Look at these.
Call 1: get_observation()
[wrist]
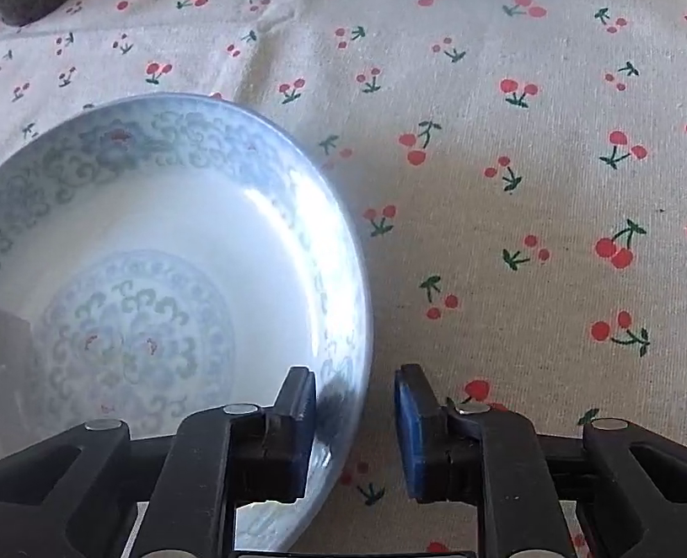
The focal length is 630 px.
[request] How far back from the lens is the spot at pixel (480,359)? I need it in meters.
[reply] ~0.179 metres
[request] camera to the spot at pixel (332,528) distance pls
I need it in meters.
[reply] ~0.168 metres
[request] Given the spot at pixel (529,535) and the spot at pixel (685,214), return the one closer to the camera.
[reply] the spot at pixel (529,535)
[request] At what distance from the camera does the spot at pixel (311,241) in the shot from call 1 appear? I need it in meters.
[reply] ~0.166 metres
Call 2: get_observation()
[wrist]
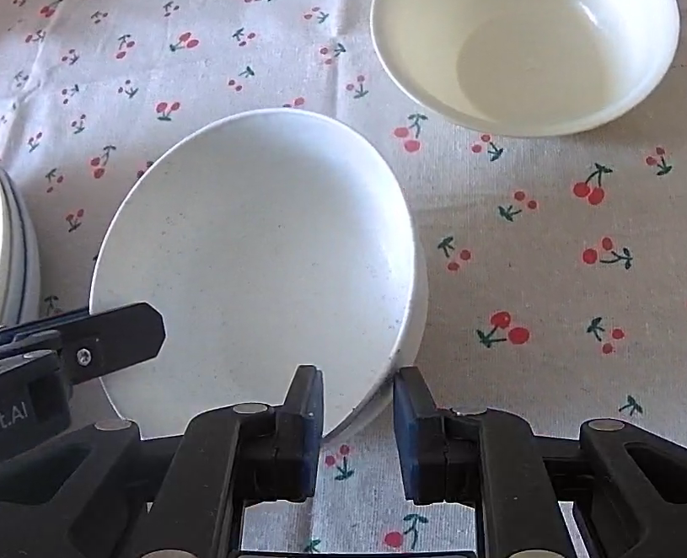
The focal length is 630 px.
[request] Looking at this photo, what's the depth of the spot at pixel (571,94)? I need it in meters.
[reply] ~0.238 metres
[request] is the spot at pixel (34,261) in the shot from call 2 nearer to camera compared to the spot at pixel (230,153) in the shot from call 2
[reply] no
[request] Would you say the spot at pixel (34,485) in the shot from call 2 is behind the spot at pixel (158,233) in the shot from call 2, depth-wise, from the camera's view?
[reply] no
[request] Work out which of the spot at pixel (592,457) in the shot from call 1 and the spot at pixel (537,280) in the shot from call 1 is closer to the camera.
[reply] the spot at pixel (592,457) in the shot from call 1
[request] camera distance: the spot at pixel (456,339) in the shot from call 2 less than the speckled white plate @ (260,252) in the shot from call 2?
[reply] no
